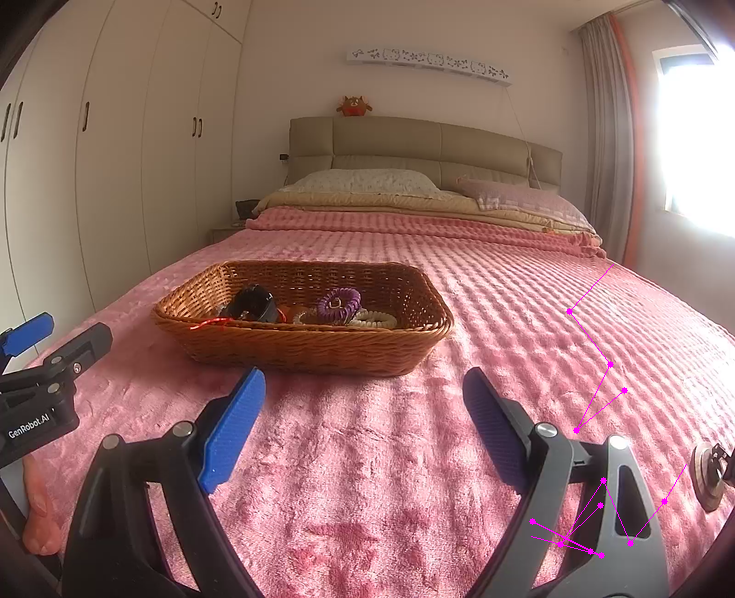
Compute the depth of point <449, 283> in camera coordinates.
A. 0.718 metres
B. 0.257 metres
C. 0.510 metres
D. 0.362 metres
C
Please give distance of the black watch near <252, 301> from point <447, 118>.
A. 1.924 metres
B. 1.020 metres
A
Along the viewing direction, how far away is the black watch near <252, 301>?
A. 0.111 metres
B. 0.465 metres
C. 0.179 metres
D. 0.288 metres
D
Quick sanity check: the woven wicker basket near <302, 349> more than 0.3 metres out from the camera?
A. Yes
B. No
B
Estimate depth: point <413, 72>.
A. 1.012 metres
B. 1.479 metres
B
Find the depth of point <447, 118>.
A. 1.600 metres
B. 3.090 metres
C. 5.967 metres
A
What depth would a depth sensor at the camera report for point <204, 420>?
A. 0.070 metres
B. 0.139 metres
A
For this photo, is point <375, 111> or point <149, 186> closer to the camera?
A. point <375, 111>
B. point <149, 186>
B
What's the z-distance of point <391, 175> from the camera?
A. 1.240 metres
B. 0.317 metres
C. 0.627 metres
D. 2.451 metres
A
